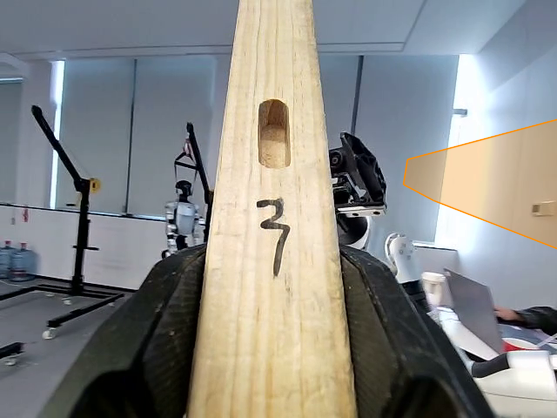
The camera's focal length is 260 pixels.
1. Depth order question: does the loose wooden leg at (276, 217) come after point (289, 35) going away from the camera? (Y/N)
N
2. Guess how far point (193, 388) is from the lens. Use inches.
2.5 inches from the camera.
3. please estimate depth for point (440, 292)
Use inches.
43.2 inches, roughly.
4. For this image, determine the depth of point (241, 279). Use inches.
Roughly 2.9 inches.
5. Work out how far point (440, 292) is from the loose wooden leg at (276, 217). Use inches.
About 49.1 inches, straight-line.
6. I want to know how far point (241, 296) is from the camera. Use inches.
Point (241, 296) sits about 2.8 inches away.
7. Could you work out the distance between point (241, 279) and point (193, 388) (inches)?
About 1.1 inches, straight-line.
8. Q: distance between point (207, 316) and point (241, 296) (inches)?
The distance is about 0.4 inches.
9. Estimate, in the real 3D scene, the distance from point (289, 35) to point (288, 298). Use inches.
About 4.5 inches.
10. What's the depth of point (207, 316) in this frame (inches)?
It's 2.7 inches away.
